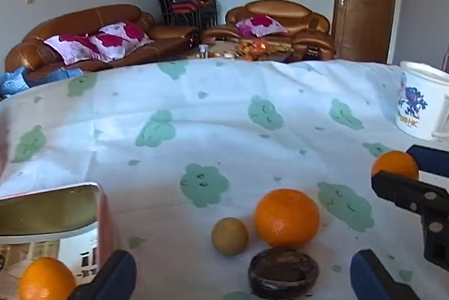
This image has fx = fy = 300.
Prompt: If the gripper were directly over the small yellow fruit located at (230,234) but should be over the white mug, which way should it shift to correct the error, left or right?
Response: right

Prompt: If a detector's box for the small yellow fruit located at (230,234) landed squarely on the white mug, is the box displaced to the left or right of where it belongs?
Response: right

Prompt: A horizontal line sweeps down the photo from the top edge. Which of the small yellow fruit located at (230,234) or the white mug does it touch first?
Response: the white mug

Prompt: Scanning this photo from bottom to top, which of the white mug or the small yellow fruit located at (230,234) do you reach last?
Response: the white mug

